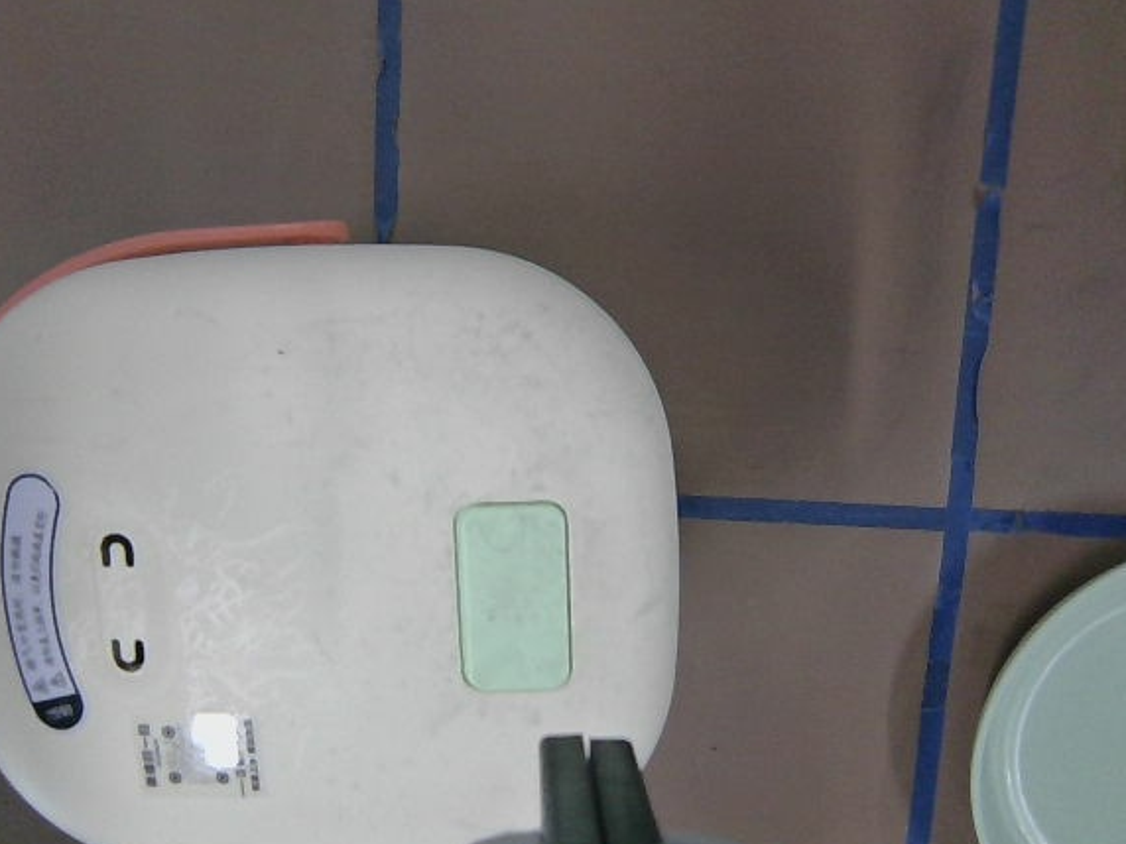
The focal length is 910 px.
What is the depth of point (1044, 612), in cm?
38.4
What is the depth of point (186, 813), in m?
0.225
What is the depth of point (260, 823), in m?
0.224
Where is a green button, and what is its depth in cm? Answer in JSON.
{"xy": [508, 543], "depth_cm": 20.7}
